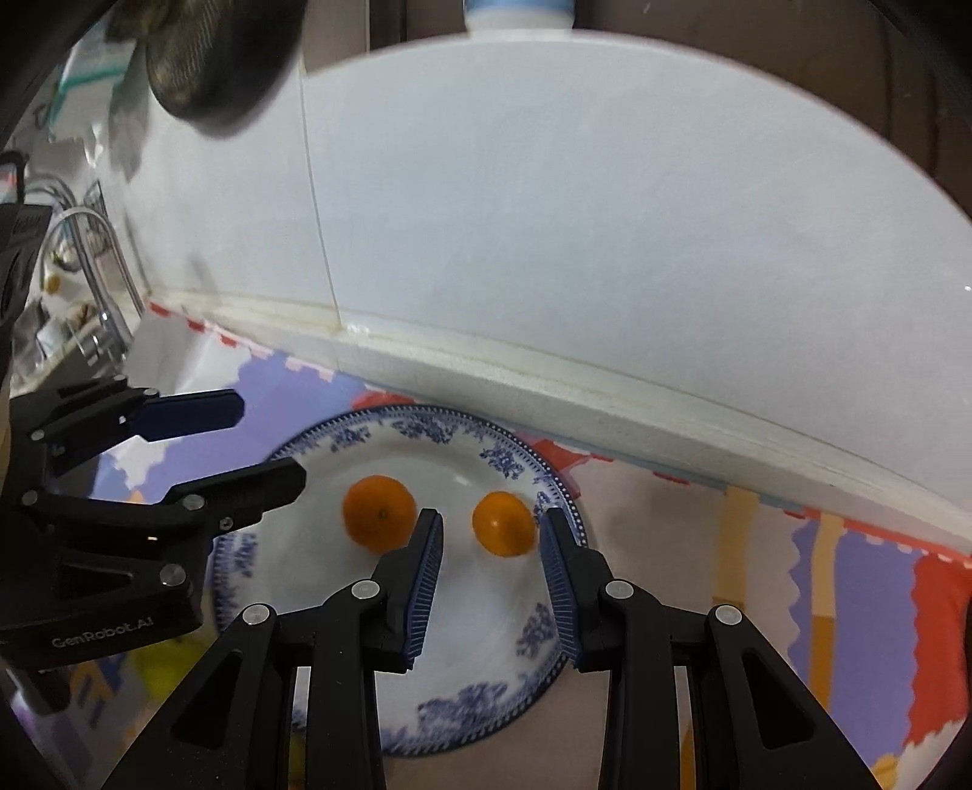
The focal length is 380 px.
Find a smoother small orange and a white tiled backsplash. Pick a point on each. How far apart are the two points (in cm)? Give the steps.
Smoother small orange: at (505, 524), depth ≈ 18.7 cm
White tiled backsplash: at (608, 243), depth ≈ 16.7 cm
Gap across the image ≈ 15.1 cm
Depth gap = 18.7 − 16.7 = 2.0 cm
Straight-line distance = √(gap across the image² + depth gap²) = √(15.1² + 2.0²) = 15.2 cm
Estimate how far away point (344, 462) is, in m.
0.237
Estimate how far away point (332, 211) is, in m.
0.210
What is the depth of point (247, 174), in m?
0.205
